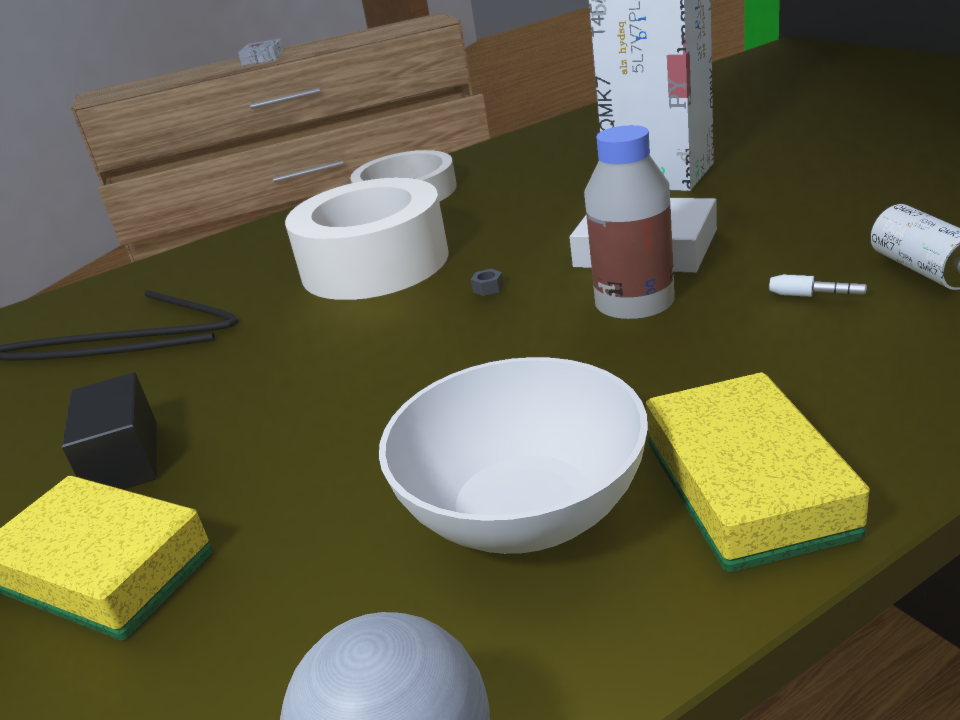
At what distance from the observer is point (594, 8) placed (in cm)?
66.5

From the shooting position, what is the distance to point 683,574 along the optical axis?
360mm

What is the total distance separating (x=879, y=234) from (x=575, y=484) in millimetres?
280

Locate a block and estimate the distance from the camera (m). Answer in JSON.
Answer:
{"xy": [111, 433], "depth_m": 0.455}

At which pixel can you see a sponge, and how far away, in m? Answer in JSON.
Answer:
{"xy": [100, 554], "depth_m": 0.385}

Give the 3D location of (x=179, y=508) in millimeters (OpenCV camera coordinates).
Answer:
(-139, 69, 405)

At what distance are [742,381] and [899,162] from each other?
37.5 centimetres

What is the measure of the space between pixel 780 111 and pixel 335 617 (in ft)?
2.23

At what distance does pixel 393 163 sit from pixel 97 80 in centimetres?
264.4

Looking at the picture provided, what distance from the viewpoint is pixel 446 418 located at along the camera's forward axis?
433 mm

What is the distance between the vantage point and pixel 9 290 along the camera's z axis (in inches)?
111.44

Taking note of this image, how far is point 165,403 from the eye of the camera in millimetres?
545

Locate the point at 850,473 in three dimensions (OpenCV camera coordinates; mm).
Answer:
(150, 46, 355)

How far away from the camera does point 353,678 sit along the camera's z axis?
25.8 cm

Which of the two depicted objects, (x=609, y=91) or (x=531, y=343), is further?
(x=609, y=91)

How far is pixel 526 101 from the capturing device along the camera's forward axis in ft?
13.10

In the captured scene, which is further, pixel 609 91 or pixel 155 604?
pixel 609 91

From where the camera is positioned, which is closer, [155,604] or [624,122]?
[155,604]

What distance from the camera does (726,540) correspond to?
347 millimetres
